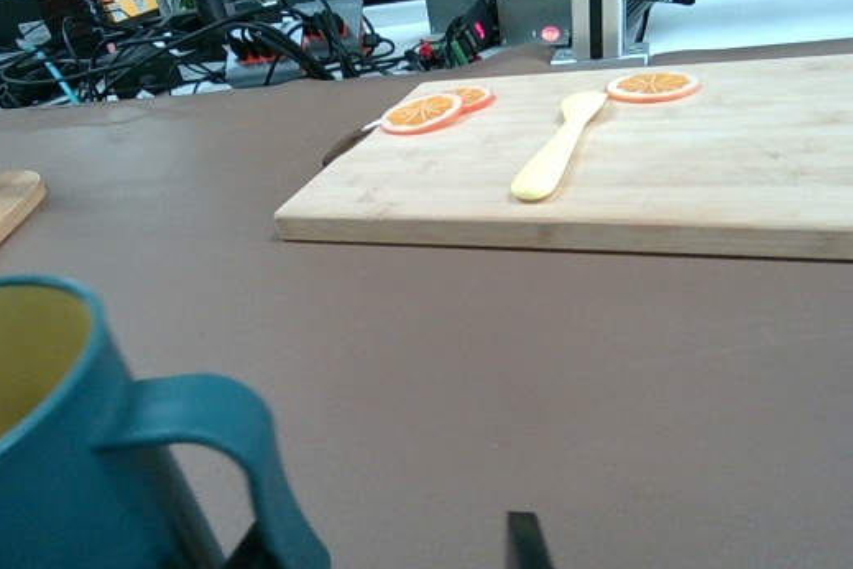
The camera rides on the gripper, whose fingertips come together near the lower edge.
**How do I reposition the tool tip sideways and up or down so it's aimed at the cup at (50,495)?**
Left: 2.0 in, then up: 1.6 in

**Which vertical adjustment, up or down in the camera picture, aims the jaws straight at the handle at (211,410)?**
Up

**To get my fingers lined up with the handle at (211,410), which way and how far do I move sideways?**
Left: 1.2 in

